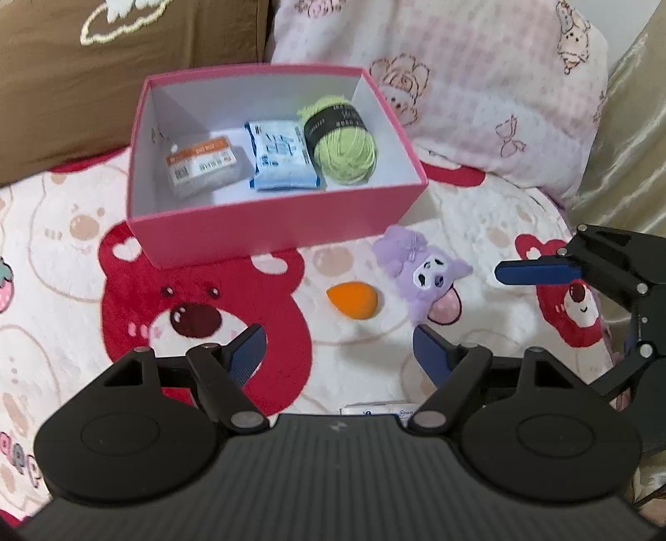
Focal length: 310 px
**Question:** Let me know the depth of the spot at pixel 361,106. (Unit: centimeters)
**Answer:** 39.2 cm

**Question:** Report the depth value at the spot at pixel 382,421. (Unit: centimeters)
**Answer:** 5.8 cm

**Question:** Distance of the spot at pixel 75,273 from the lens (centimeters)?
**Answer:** 26.5 cm

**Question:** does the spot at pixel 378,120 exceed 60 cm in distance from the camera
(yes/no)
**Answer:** no

